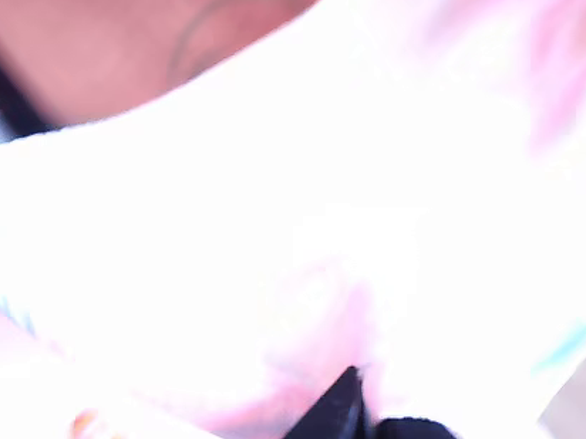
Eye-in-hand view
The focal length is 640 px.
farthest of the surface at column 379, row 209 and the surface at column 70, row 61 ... surface at column 70, row 61
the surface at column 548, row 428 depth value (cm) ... 30.0
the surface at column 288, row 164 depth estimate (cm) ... 35.6
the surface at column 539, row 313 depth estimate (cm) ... 30.3
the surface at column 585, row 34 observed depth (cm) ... 32.6
